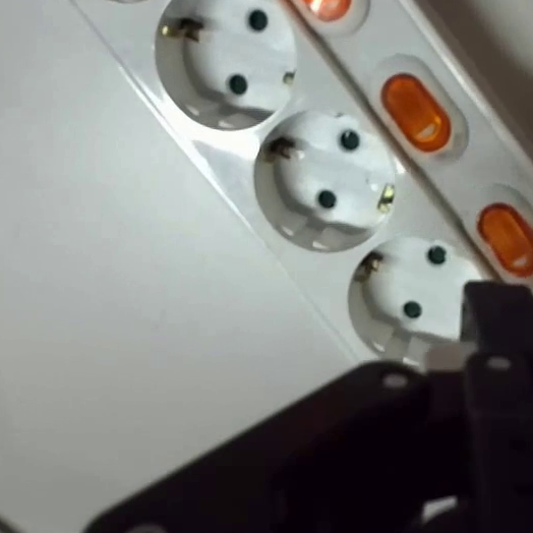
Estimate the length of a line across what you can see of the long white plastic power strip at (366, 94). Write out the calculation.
Real span ~ 7.4 cm
Edge pixels: (229, 202), (441, 37)
Span in the image = sqrt((441 - 229)**2 + (202 - 37)**2) = 269 px
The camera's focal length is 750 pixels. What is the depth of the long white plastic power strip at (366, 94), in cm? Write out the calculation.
Distance from the camera = focal length * real span / span in the image = 750 * 7.4 / 269 = 20.6 cm
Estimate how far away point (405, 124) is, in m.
0.193
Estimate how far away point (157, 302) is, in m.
0.269
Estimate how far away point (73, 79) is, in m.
0.249
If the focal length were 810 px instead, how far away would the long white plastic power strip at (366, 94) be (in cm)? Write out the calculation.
Distance from the camera = focal length * real span / span in the image = 810 * 7.4 / 269 = 22.3 cm
